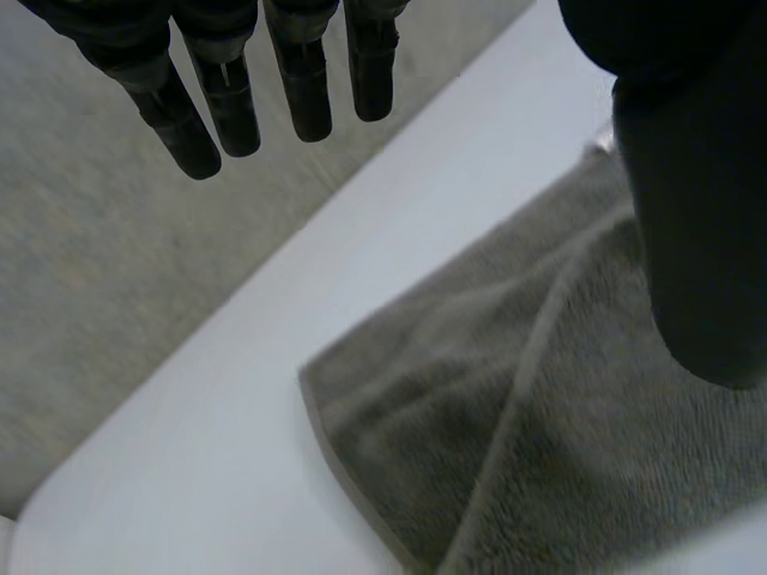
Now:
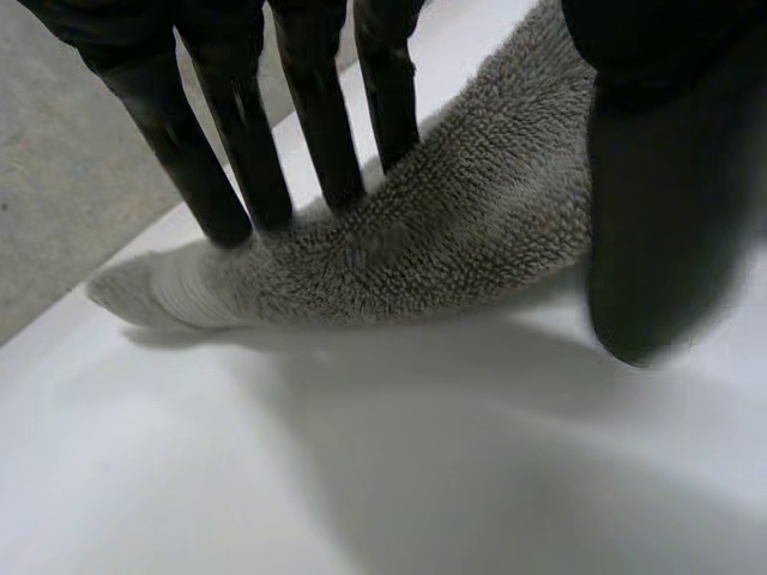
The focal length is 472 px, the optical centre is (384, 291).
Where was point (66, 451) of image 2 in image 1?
[288, 440]
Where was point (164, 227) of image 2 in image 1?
[295, 251]
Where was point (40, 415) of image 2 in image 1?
[247, 412]
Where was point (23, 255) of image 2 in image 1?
[189, 279]
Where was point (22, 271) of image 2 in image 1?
[188, 292]
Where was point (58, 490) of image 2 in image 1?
[294, 468]
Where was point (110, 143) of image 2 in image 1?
[250, 183]
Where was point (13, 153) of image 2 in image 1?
[182, 199]
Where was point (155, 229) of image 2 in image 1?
[285, 252]
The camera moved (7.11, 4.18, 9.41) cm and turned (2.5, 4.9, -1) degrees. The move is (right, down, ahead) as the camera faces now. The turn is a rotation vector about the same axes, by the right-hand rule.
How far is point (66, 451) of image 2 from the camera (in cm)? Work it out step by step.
In image 1: (288, 440)
Lens distortion: small
Without the rotation = (288, 440) rotated by (-2.5, -4.9, 1) degrees = (240, 464)
Shift in x = 240 - 66 = 174 px
Pixels from centre = 240 - 384 = -144 px
Depth = (focal length * move right - pixels from centre * move ahead) / shift = (472 * 7.11 - (-144) * 9.41) / 174 = (3355.92 - (-1355.04)) / 174 = 4710.96 / 174 = 27.1 cm
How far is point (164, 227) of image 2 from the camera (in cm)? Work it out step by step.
In image 1: (295, 251)
Lens distortion: small
Without the rotation = (295, 251) rotated by (-2.5, -4.9, 1) degrees = (253, 269)
Shift in x = 253 - 164 = 89 px
Pixels from centre = 253 - 384 = -131 px
Depth = (focal length * move right - pixels from centre * move ahead) / shift = (472 * 7.11 - (-131) * 9.41) / 89 = (3355.92 - (-1232.71)) / 89 = 4588.63 / 89 = 51.6 cm
